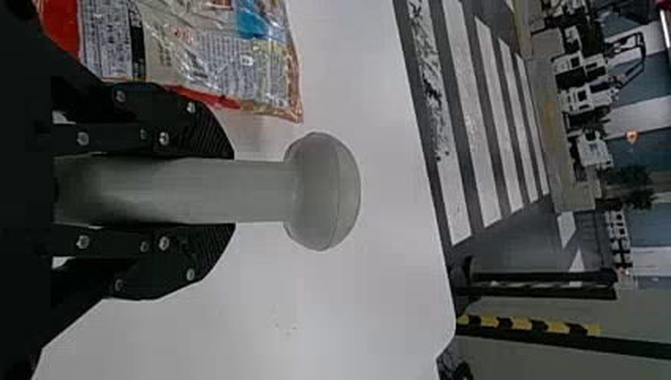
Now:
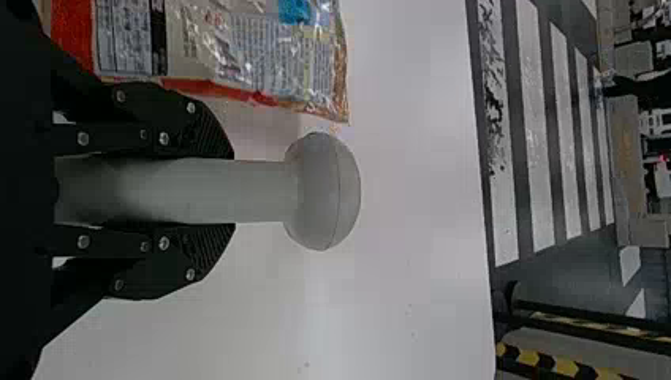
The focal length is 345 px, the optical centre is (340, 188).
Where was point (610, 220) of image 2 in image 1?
[545, 191]
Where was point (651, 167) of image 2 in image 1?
[573, 139]
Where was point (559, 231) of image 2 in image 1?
[504, 206]
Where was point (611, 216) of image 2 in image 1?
[546, 187]
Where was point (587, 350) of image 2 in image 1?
[539, 307]
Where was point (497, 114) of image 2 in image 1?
[437, 104]
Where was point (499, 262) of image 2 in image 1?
[454, 240]
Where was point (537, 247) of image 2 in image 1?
[486, 223]
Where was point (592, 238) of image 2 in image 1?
[533, 209]
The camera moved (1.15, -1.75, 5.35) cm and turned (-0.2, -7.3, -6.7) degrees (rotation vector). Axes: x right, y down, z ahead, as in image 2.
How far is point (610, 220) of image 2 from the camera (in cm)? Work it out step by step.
In image 1: (545, 191)
Lens distortion: small
Without the rotation = (545, 191) rotated by (0.2, 7.3, 6.7) degrees = (608, 219)
Shift in x = 608 - 610 = -2 px, too small to triangulate
Depth by eye ≈ 489.3 cm
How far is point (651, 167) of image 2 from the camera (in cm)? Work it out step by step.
In image 1: (573, 139)
Lens distortion: small
Without the rotation = (573, 139) rotated by (0.2, 7.3, 6.7) degrees = (648, 166)
Shift in x = 648 - 651 = -3 px, too small to triangulate
Depth by eye ≈ 675.8 cm
